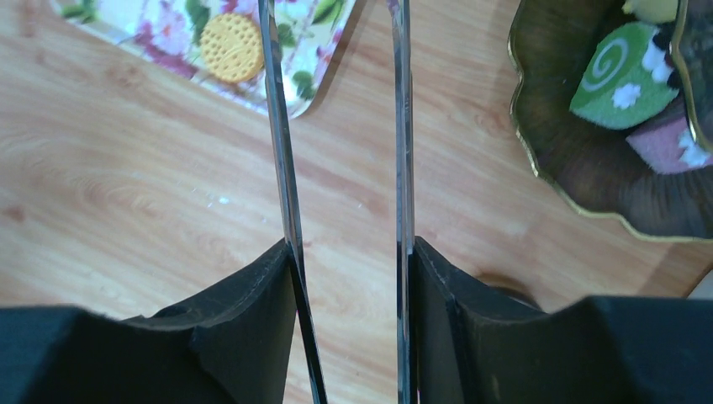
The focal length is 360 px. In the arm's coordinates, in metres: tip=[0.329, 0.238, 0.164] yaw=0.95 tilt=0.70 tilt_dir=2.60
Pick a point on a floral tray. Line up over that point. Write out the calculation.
Floral tray: pixel (152, 27)
Where the gripper would land: (359, 189)
Offset right in the image ≈ -0.158 m
Offset up in the image ≈ 0.127 m
Image right, in the arm's axes = (cos(yaw), sin(yaw)) = (cos(0.95), sin(0.95)) = (0.582, 0.813)
Image up, in the arm's axes = (-sin(yaw), cos(yaw)) = (-0.813, 0.582)
Move = offset right * image right + offset up * image up = -0.158 * (0.582, 0.813) + 0.127 * (-0.813, 0.582) = (-0.195, -0.055) m
Target = tip + move = (0.329, 0.238) + (-0.195, -0.055) = (0.134, 0.183) m
Length of the move = sqrt((-0.195)^2 + (-0.055)^2) = 0.203 m
Lined up already (within 0.02 m)? 0.203 >= 0.02, so no
